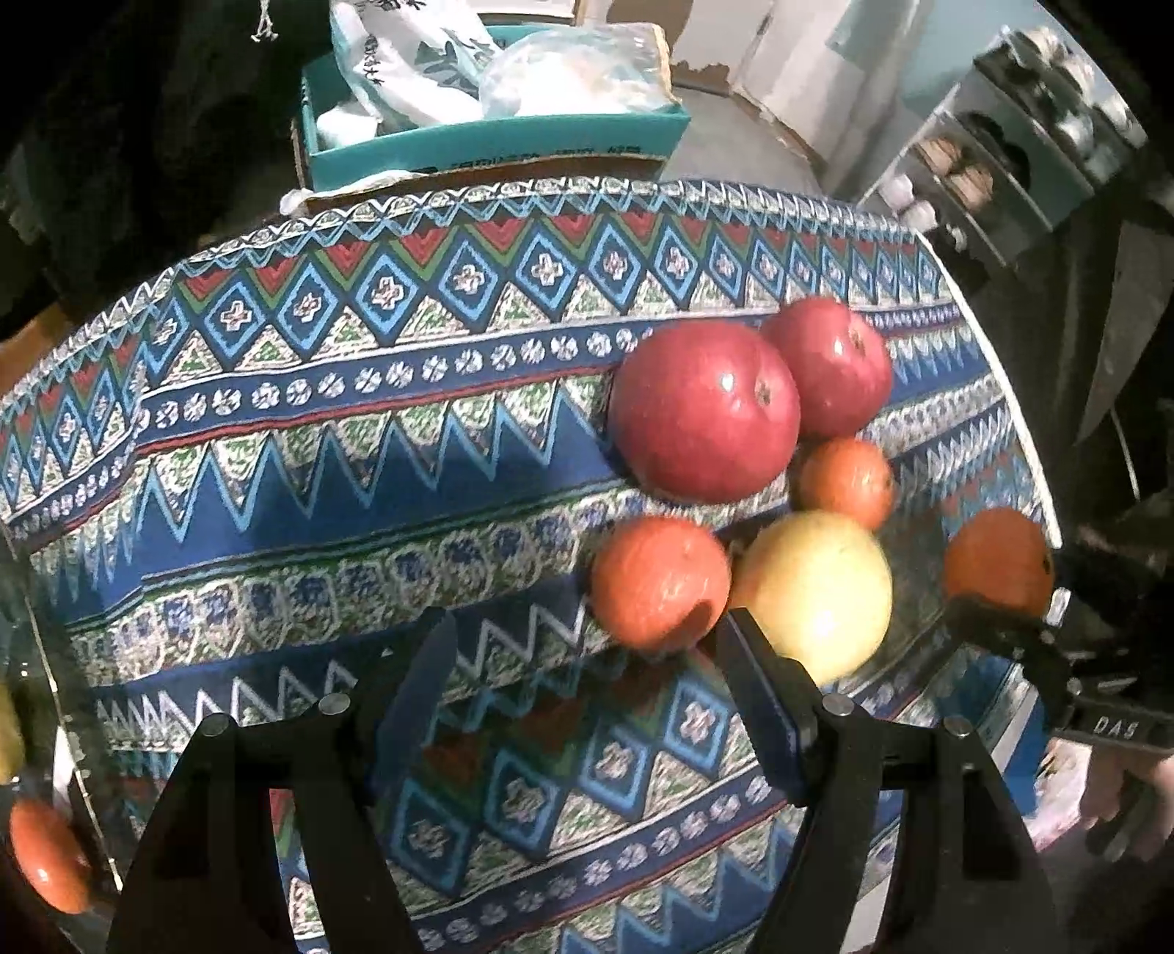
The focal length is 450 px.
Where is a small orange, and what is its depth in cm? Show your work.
Location: (662, 571)
Edges: (660, 516), (660, 649)
Size in pixels = 649 - 516 = 133 px
Actual size ~ 4.1 cm
Distance from the camera = focal length * actual size / size in pixels = 450 * 4.1 / 133 = 13.9 cm
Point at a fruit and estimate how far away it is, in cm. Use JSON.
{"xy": [703, 412], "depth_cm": 13.5}
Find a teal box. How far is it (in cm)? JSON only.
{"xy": [637, 133], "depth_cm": 31.5}
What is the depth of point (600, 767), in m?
0.14
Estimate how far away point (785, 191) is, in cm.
25.2
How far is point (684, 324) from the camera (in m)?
0.14
